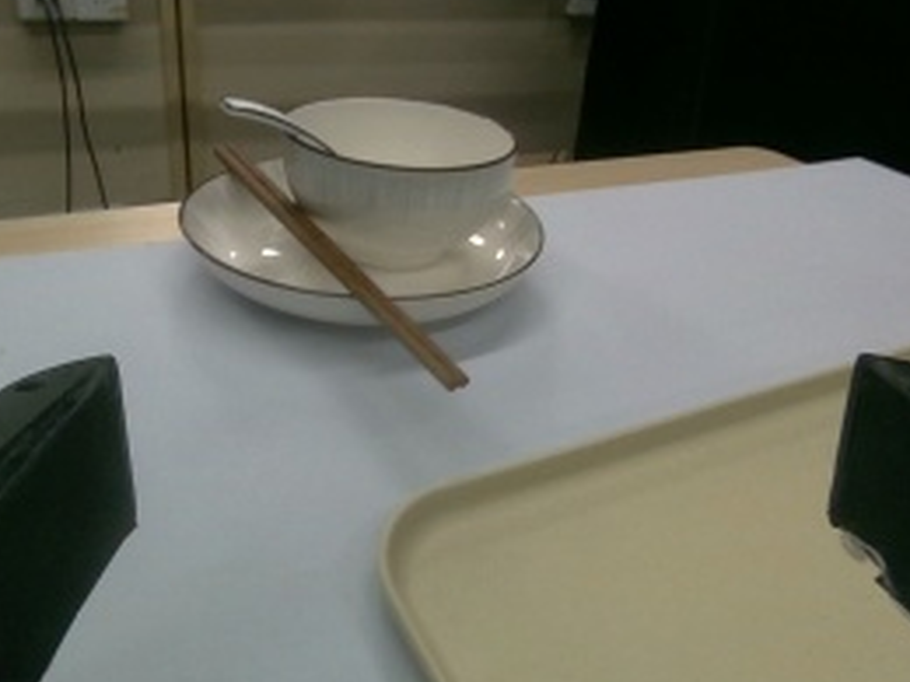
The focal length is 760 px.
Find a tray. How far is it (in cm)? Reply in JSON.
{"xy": [638, 606], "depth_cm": 22.2}
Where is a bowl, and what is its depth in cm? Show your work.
Location: (407, 187)
Opposite edges: (288, 183), (509, 183)
Size in pixels = 509 − 288 = 221 px
Real size ≈ 10.3 cm
Depth = focal length × real size / size in pixels = 760 × 10.3 / 221 = 35.4 cm
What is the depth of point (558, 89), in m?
1.85
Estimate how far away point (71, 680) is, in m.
0.19
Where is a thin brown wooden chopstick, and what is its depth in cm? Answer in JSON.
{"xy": [274, 201], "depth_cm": 36.8}
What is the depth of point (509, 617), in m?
0.21
